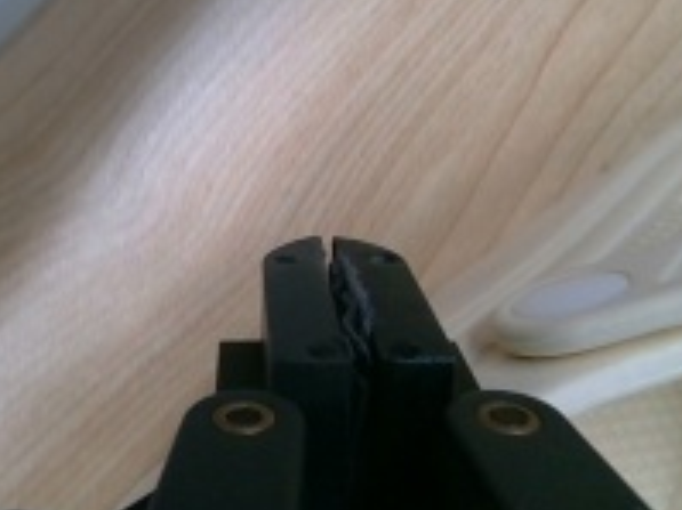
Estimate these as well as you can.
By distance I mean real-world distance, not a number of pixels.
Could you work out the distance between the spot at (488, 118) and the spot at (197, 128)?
69 millimeters

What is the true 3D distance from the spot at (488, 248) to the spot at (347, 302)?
79 millimeters

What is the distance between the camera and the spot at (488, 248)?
171 millimeters

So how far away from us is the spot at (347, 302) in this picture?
99 millimeters

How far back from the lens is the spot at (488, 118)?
179 millimeters

